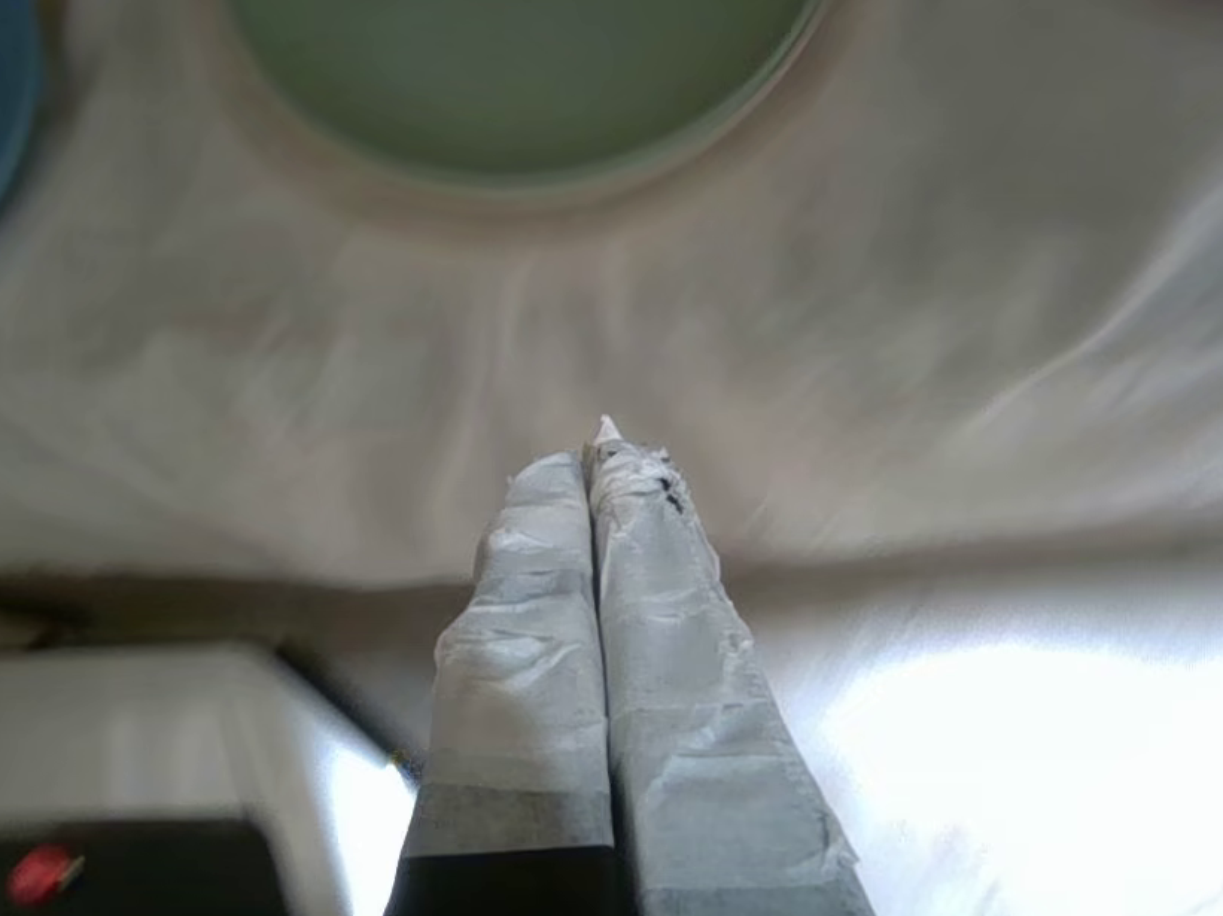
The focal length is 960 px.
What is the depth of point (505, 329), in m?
0.307
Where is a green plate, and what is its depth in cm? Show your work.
Position in the image: (495, 84)
Edge pixels: (276, 86), (761, 86)
Size in pixels = 761 − 276 = 485 px
True size ≈ 14.7 cm
Depth = focal length × true size / size in pixels = 960 × 14.7 / 485 = 29.1 cm
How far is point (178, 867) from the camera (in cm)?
51.7
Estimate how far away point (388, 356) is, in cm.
31.7
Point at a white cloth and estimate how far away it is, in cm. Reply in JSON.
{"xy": [1031, 303], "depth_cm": 30.2}
